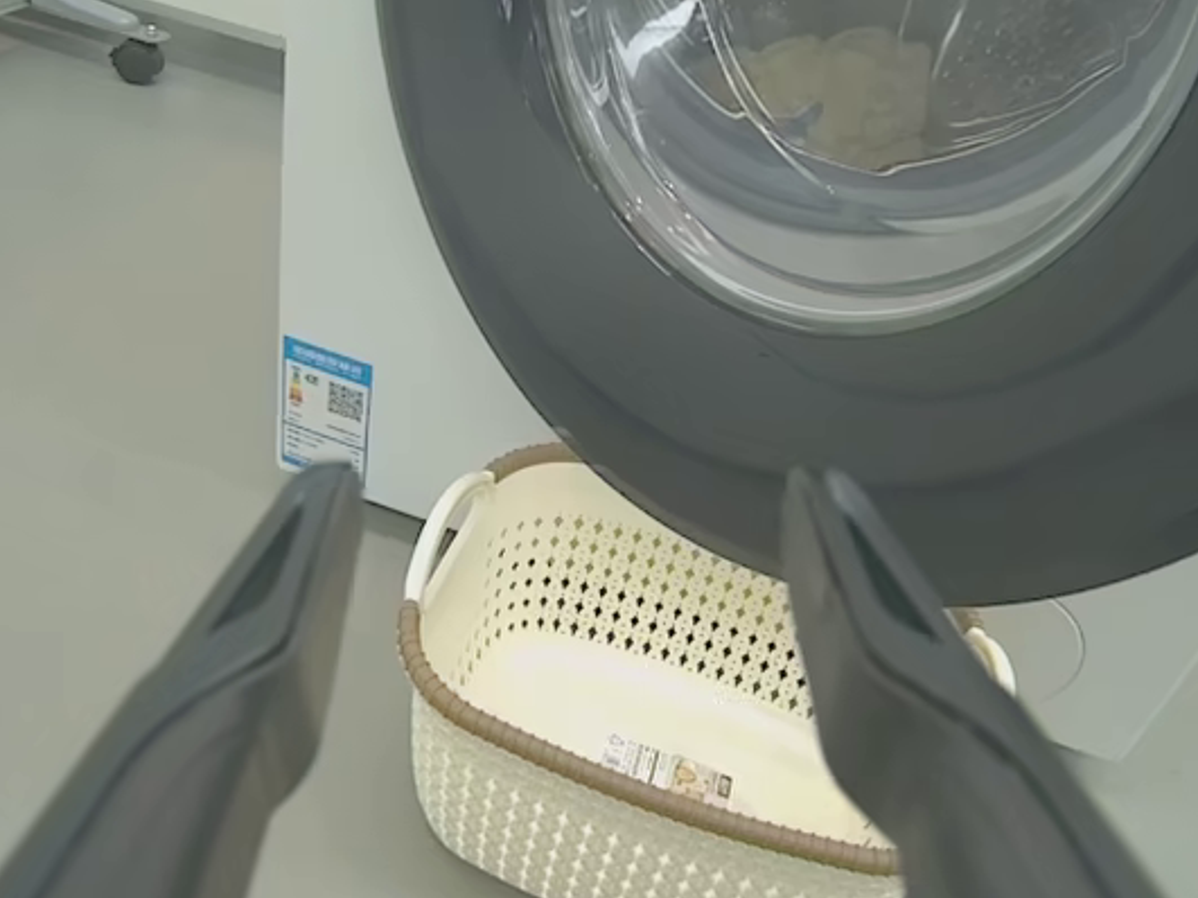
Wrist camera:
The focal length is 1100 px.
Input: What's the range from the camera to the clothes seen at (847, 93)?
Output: It's roughly 56.0 cm from the lens.
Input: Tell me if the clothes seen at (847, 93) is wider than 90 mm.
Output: Nope.
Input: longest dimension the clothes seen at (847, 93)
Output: 10.6 cm.
